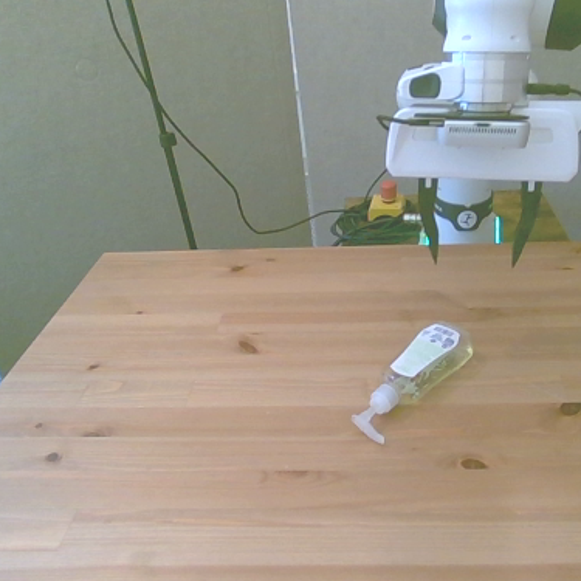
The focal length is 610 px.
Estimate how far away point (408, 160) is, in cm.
63.9
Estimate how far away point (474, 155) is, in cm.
62.6
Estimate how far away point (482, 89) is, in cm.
57.7
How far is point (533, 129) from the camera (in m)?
0.61
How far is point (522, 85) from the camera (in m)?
0.59
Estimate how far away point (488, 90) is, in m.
0.58
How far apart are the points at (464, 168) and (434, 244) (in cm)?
9.1
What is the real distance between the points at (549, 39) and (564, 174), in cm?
15.3
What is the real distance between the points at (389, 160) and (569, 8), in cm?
23.6
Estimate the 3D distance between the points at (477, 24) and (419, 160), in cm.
14.1
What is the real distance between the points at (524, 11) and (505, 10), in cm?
2.1
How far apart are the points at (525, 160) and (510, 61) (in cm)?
10.0
